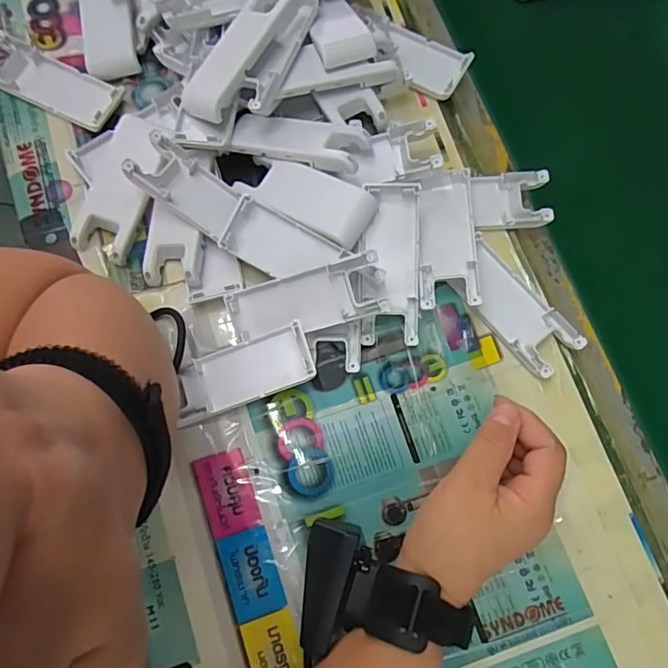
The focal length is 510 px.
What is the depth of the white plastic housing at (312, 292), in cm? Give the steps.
Opposite edges: (231, 325), (380, 282)
Real size ≈ 10.0 cm
Apparent size = √((380 − 231)² + (325 − 282)²) = 155 px
Depth = focal length × real size ÷ apparent size = 510 × 10.0 ÷ 155 = 32.9 cm
